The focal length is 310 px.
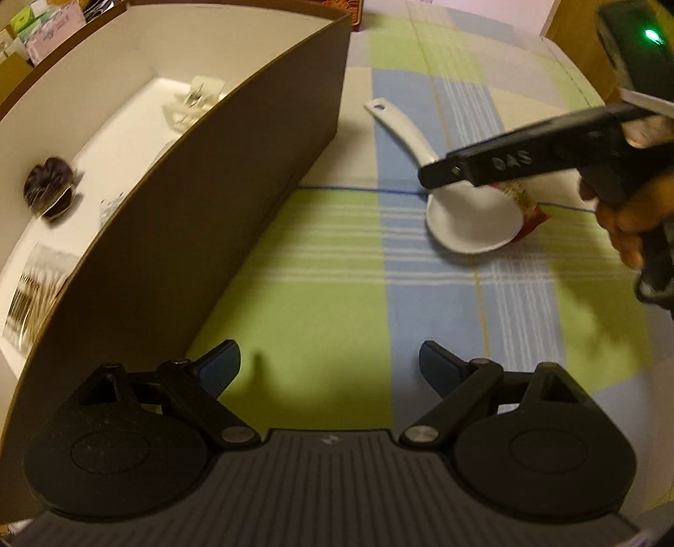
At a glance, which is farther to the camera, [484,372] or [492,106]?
[492,106]

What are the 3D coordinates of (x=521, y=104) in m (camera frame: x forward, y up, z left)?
(0.295, 0.203, -0.236)

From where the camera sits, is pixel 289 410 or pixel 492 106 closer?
pixel 289 410

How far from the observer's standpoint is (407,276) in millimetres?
209

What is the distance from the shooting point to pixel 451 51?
33.0cm

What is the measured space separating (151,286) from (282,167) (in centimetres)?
11.1

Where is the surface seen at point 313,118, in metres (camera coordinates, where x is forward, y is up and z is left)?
(0.192, 0.100, 0.011)

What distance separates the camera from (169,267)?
0.126 meters

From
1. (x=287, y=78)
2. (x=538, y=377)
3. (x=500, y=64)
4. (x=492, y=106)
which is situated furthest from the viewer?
(x=500, y=64)

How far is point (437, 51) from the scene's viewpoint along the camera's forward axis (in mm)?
325

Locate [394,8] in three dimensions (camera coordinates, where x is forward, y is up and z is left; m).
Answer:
(0.381, 0.434, -0.107)

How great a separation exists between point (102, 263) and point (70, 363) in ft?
0.137

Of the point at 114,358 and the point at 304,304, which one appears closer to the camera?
the point at 114,358

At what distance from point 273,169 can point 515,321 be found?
196 mm

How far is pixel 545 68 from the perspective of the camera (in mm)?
347

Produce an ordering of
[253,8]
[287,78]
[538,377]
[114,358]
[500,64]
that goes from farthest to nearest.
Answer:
[500,64]
[253,8]
[287,78]
[114,358]
[538,377]

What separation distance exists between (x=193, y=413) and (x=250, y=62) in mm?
259

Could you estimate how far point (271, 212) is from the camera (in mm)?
212

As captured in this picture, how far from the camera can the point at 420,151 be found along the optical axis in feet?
0.758

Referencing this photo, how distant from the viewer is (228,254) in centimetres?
17.9

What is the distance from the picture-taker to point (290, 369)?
18.3 cm

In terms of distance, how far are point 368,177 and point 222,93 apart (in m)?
0.172

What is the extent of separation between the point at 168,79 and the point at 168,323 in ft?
0.959
